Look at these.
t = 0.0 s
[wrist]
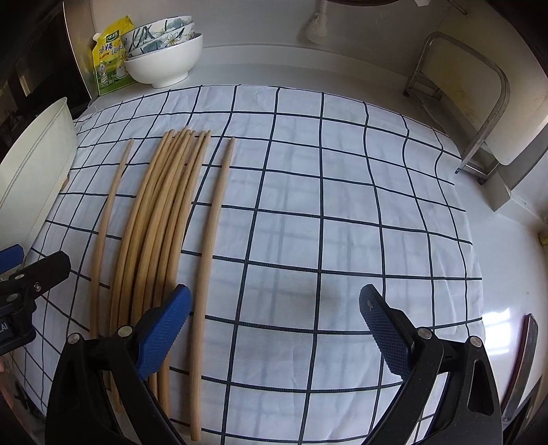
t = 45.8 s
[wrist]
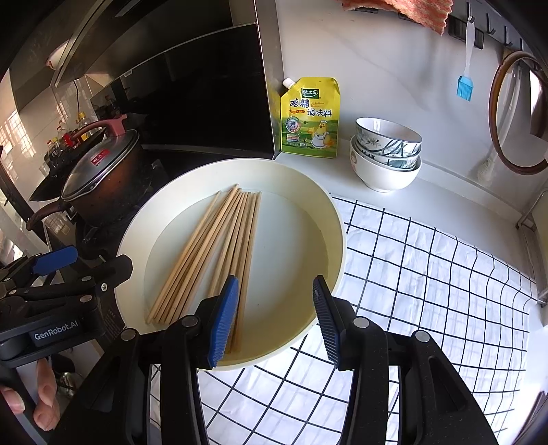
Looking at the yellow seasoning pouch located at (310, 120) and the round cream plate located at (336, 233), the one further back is the yellow seasoning pouch.
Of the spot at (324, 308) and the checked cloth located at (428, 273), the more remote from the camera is the checked cloth located at (428, 273).
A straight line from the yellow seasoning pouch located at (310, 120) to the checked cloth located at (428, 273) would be 36.0 cm long.
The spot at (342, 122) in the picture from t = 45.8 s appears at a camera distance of 37.4 cm.
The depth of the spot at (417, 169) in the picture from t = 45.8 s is 27.4 cm.
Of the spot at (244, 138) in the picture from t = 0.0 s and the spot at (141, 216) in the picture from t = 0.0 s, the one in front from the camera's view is the spot at (141, 216) in the picture from t = 0.0 s.
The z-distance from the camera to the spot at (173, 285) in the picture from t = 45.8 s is 24.5 cm.
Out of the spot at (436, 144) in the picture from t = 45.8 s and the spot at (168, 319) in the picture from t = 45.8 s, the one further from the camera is the spot at (436, 144) in the picture from t = 45.8 s.
